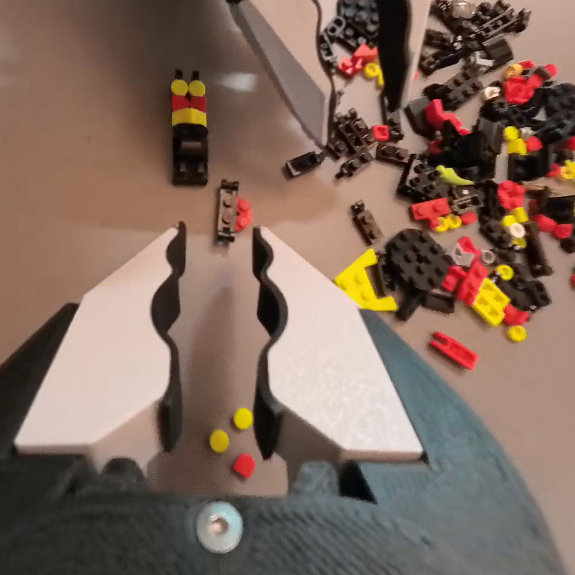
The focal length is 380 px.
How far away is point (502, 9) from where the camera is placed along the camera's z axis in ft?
0.797

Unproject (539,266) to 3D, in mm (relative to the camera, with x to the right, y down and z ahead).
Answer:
(125, -12, 225)

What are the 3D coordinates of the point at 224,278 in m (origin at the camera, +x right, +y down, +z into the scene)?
(-0.031, -0.005, 0.171)

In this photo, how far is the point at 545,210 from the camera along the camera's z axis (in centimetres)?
23.0

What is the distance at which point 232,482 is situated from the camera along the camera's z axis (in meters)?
0.162

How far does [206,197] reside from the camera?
17.3cm

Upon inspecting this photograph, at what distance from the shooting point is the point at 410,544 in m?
0.054

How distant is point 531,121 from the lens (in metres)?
0.239

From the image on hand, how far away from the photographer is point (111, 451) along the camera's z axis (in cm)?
6.2

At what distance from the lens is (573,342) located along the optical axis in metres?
0.231

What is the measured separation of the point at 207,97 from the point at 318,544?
7.27 inches

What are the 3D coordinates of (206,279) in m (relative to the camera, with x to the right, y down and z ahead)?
(-0.039, -0.004, 0.168)

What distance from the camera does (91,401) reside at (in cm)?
6.6
